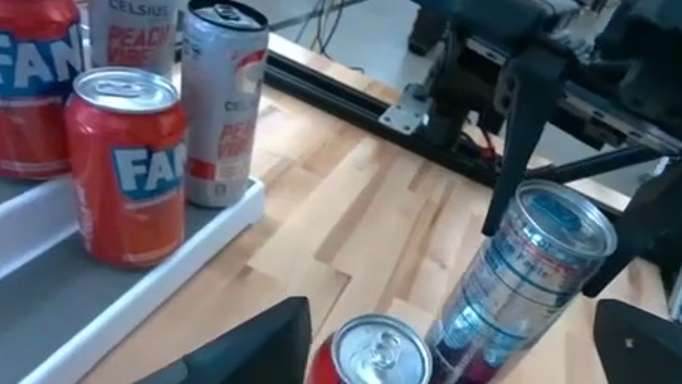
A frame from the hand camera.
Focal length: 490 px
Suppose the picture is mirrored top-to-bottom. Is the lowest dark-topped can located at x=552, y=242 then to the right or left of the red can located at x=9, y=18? right
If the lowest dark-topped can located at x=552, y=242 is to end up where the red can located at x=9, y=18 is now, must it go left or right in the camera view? left
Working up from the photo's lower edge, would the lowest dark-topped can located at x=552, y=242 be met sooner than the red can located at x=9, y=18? yes
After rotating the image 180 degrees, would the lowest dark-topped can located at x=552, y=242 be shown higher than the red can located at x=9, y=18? yes
